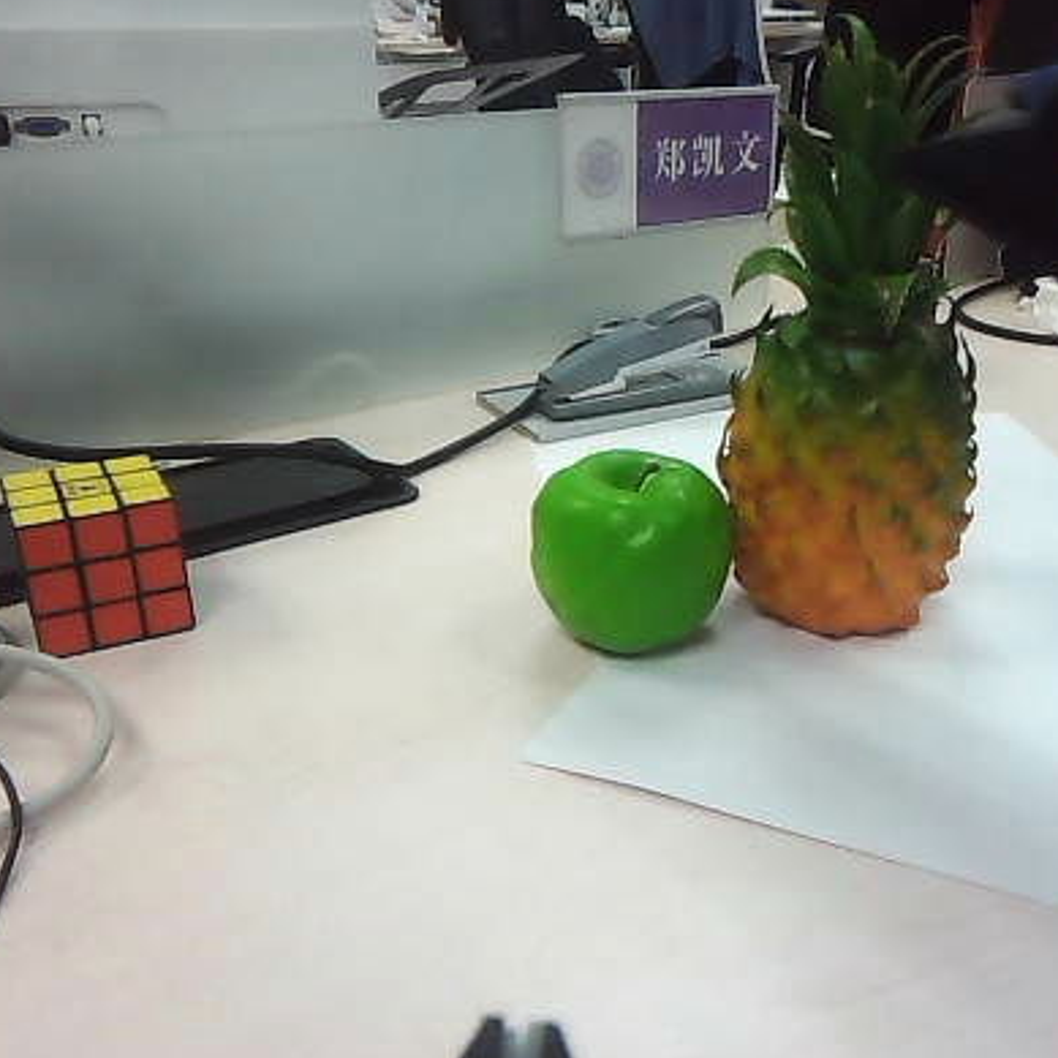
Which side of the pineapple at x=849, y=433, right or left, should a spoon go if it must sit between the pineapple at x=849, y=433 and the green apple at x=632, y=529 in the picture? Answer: left
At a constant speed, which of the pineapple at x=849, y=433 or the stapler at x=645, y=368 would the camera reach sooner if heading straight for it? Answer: the pineapple
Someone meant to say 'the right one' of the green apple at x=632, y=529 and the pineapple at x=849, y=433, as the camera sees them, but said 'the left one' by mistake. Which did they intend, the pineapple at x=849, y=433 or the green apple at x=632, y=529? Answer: the pineapple
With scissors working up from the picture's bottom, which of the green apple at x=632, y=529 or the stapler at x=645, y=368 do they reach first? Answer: the green apple
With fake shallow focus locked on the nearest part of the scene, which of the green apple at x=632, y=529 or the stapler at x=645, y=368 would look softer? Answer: the stapler
